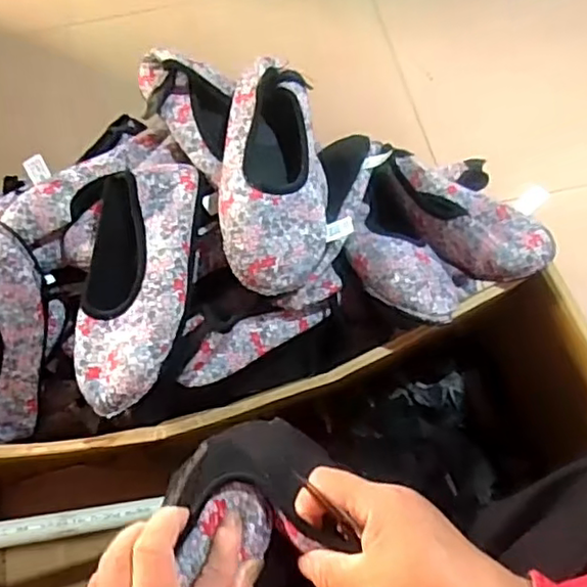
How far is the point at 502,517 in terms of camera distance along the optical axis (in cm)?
51.9

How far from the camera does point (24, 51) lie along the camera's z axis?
1297 millimetres

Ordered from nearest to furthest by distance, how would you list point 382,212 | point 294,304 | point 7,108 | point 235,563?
1. point 235,563
2. point 294,304
3. point 382,212
4. point 7,108

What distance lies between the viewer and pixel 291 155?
64.6cm

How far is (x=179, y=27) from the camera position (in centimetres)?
134.1

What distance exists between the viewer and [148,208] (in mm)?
635

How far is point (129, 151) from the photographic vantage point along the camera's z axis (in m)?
0.709

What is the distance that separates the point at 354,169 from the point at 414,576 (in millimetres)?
471

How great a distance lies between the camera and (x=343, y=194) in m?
0.693

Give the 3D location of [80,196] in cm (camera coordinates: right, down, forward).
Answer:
(-22.3, -10.1, 67.3)

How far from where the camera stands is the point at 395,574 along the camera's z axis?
33.2cm

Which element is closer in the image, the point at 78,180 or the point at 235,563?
the point at 235,563

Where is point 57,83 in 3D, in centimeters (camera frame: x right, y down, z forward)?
(-47.2, -42.1, 129.2)

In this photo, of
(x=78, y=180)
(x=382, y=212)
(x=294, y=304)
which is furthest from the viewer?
(x=382, y=212)

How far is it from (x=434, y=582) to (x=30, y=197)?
0.544 meters

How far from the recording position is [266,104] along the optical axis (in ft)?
2.096

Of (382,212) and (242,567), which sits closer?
(242,567)

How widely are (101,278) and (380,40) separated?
86.4 cm

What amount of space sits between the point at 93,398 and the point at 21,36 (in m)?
1.037

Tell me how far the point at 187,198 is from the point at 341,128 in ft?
2.044

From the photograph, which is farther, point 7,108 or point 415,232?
point 7,108

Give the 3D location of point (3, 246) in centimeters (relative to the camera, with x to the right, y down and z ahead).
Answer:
(-27.5, -4.4, 60.5)

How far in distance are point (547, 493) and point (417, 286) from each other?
8.22 inches
